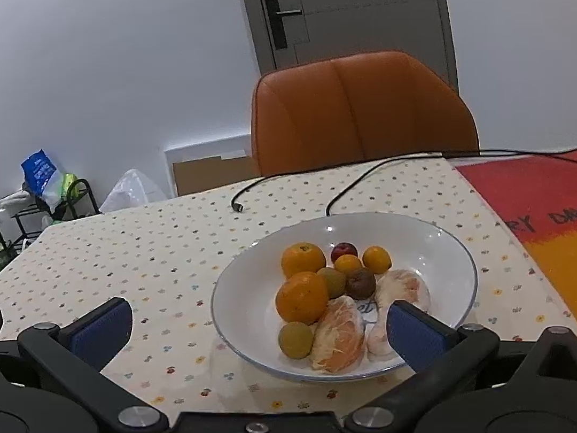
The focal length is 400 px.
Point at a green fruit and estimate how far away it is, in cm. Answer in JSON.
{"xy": [294, 337], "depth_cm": 27.1}
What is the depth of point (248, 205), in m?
0.565
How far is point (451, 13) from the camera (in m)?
1.461
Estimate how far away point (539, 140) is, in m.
1.029
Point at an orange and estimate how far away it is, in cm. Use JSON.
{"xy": [303, 296], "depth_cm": 29.6}
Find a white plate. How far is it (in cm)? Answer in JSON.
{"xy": [247, 320], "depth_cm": 31.0}
